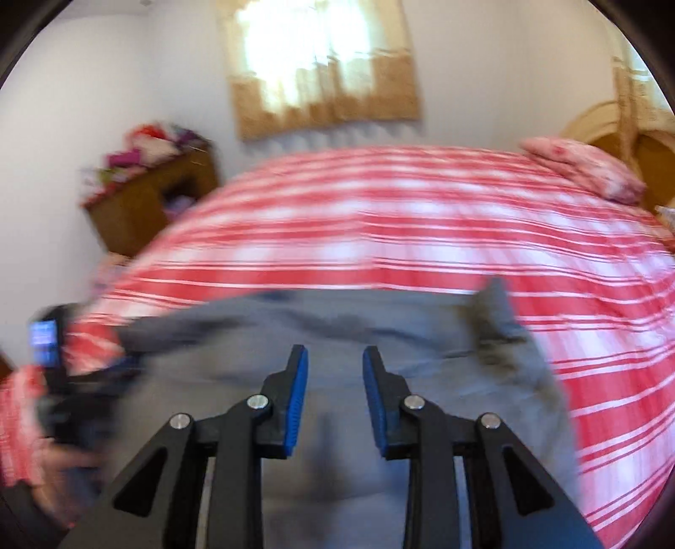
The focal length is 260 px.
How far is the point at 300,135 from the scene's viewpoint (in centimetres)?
189.9

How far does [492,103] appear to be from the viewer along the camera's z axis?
4.535 ft

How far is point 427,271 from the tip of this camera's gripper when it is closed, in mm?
250

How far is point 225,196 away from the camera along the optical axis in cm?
82.9

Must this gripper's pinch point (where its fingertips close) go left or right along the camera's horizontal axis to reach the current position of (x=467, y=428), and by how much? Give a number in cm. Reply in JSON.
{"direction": "right", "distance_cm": 4.0}

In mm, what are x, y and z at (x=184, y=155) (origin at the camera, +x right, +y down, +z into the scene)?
(-1167, -1065, 1648)

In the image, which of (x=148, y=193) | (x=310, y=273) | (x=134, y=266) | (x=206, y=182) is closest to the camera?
(x=310, y=273)

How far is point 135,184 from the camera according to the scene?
1.219 m

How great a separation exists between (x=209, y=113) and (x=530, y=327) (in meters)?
2.621

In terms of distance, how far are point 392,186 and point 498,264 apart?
0.386 m

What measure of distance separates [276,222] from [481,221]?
1.386ft

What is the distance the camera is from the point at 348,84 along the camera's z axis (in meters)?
1.519

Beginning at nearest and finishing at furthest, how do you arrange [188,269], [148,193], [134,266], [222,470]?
[222,470]
[188,269]
[134,266]
[148,193]

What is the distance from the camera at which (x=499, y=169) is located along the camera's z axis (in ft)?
2.283

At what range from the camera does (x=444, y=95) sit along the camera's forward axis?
1.468 meters

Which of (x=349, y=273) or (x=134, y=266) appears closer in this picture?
(x=349, y=273)

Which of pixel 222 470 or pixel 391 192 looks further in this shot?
pixel 391 192

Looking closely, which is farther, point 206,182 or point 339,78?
point 206,182

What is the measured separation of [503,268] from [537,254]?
0.311 feet

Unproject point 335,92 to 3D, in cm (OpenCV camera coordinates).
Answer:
(4.4, -148.5, 156.7)

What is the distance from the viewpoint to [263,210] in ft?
2.013

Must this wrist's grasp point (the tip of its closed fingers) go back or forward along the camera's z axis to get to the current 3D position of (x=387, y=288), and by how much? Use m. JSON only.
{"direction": "forward", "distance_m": 0.190}

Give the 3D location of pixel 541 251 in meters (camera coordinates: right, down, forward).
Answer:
(0.354, -0.060, 0.323)

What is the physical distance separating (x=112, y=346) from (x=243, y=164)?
7.386 ft

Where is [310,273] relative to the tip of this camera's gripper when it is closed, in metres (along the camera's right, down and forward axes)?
(-0.029, -0.056, 0.241)

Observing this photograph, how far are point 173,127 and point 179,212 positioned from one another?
0.915 meters

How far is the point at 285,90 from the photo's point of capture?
5.244 feet
